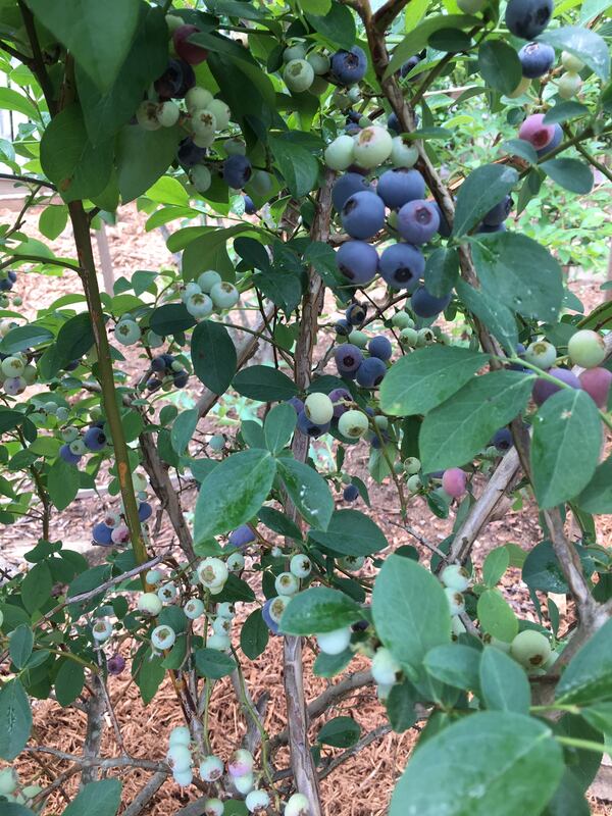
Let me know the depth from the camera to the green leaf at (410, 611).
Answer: Roughly 26.2cm.
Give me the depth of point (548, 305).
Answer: Depth: 30.2cm.
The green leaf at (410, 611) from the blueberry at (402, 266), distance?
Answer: I'd say 12.5cm.
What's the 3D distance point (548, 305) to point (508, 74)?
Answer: That's roughly 9.2cm.
